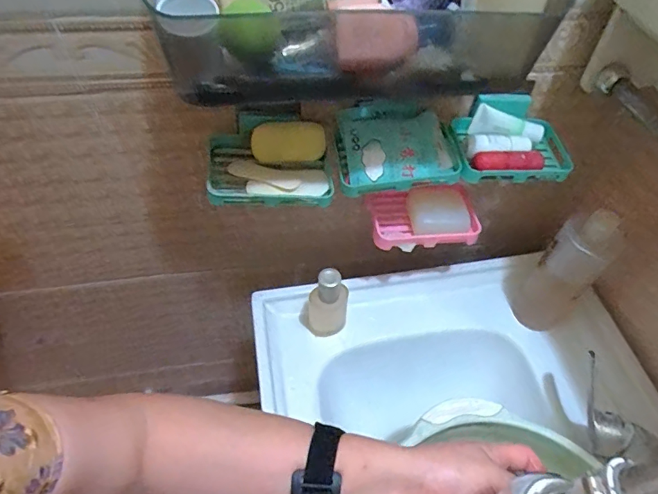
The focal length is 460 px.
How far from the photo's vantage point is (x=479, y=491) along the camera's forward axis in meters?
0.33

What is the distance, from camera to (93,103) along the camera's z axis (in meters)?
0.46

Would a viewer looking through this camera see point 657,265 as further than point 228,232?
No

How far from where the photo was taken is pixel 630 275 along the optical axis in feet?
1.83

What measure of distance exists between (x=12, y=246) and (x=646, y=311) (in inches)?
31.21

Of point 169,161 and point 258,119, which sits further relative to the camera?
point 169,161

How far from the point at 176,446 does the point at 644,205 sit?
53.2 centimetres

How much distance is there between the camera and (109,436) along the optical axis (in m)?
0.32

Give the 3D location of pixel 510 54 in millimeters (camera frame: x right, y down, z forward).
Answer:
(144, -152, 359)

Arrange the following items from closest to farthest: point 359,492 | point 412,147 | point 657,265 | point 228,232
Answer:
point 359,492 < point 412,147 < point 657,265 < point 228,232

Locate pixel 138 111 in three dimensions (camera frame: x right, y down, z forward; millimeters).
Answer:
(-194, -138, 475)

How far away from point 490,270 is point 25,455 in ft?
1.88

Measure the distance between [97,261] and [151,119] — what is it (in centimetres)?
25.5

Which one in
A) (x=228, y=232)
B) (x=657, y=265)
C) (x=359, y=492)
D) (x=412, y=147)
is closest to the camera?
(x=359, y=492)

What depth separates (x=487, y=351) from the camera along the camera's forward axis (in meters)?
0.62

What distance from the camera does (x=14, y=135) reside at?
18.65 inches

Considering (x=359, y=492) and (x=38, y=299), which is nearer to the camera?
(x=359, y=492)

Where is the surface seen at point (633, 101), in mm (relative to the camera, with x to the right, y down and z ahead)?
(307, -147, 452)

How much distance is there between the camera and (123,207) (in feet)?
1.89

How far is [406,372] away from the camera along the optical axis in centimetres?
63.1

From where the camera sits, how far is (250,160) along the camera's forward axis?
507 millimetres

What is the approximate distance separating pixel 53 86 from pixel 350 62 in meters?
0.29

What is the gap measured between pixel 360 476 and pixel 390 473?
0.072 feet
